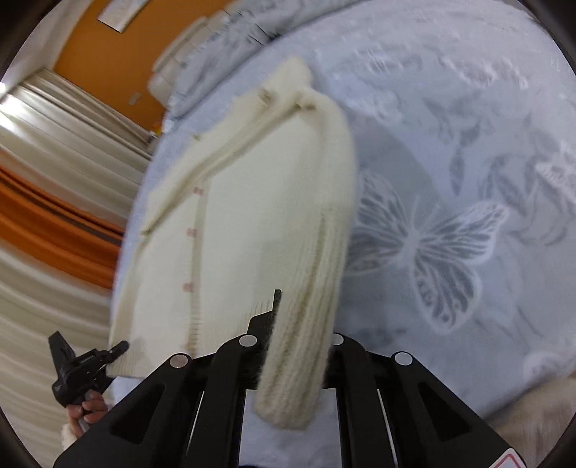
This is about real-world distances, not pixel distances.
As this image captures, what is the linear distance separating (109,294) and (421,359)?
1612 millimetres

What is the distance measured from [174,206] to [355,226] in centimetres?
38.1

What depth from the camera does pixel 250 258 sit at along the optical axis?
0.704 ft

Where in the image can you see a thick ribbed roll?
(306, 341)

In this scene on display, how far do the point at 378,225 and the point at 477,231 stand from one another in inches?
3.03

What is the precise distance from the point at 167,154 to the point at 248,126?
0.64 m

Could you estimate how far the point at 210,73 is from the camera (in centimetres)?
81.7

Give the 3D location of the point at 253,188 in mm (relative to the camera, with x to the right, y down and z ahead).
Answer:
(-43, -64, 257)

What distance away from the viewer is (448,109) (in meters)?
0.15

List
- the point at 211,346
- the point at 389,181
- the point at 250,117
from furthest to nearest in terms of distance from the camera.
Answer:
the point at 250,117
the point at 211,346
the point at 389,181

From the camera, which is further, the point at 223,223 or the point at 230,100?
the point at 230,100

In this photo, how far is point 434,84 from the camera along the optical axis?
165 mm

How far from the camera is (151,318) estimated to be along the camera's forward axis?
1.012 ft

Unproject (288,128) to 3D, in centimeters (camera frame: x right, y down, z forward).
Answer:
(-0.1, -14.8, 26.4)

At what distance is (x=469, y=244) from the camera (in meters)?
0.11

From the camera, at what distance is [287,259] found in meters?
0.19

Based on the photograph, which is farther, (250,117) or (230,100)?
(230,100)

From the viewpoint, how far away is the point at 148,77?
1370 millimetres
